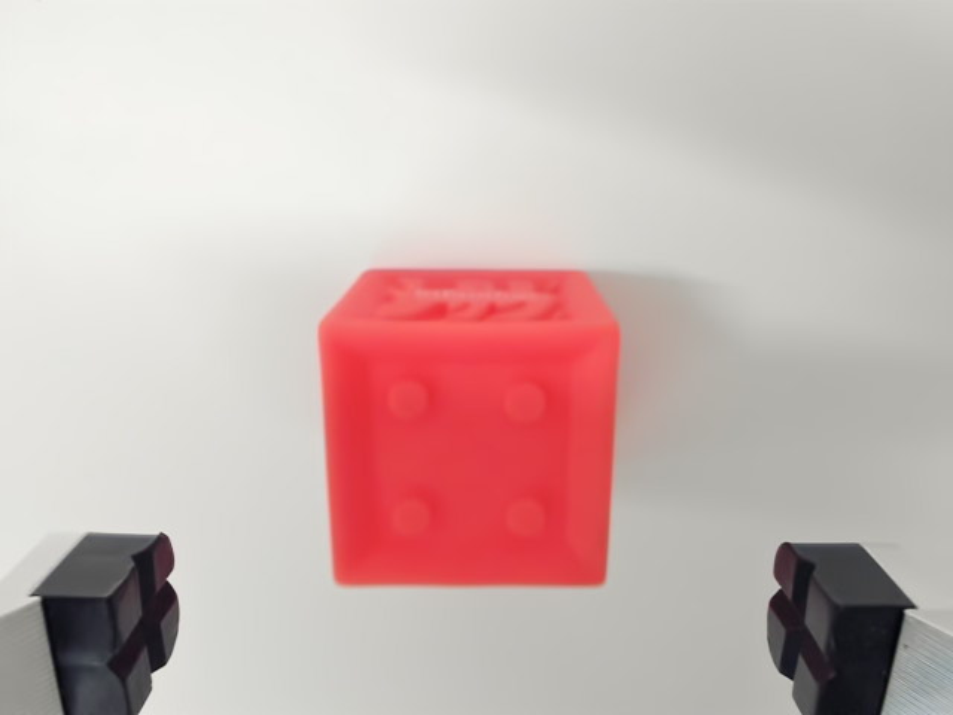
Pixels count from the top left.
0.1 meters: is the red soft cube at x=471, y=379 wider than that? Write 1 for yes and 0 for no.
0
